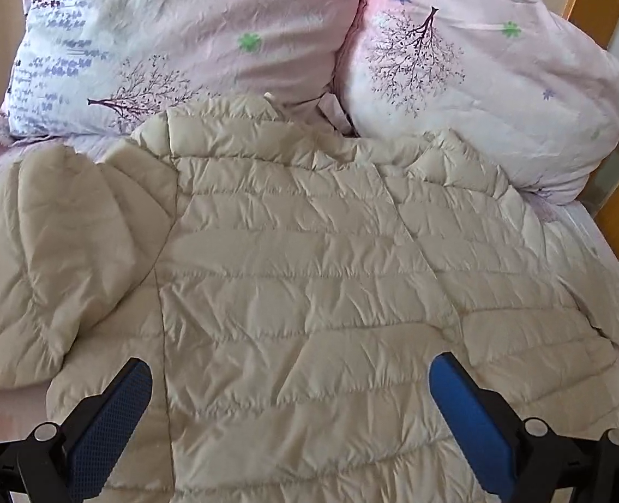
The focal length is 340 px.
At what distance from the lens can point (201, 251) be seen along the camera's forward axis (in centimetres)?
22.2

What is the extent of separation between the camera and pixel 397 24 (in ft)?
1.043

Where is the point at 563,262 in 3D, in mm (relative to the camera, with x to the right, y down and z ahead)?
(333, 10, 348)

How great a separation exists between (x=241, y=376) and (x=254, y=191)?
0.537 ft

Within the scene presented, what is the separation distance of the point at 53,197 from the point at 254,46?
0.238m

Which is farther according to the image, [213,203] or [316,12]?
[316,12]

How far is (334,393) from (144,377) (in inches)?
4.20

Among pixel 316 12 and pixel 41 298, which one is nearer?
pixel 41 298

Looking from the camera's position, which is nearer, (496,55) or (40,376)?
(40,376)

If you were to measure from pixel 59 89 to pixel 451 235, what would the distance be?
440 millimetres

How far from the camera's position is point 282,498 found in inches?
4.84

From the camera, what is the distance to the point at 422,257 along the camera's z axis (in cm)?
27.5

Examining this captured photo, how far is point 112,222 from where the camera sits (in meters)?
0.202

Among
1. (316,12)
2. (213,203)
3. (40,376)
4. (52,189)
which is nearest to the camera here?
(40,376)

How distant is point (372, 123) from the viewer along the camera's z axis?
39.6cm

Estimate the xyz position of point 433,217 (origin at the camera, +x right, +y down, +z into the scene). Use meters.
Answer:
(0.125, -0.035, 0.323)

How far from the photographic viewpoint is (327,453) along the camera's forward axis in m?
0.143

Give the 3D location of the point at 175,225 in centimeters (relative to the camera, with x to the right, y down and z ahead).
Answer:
(-9.9, -2.0, 23.5)

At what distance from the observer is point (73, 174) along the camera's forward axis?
8.15 inches

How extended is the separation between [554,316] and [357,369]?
242mm

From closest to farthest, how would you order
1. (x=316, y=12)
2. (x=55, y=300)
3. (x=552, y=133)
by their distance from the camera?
(x=55, y=300) < (x=316, y=12) < (x=552, y=133)

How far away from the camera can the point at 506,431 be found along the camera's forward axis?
63 millimetres

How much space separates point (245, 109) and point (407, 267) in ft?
0.656
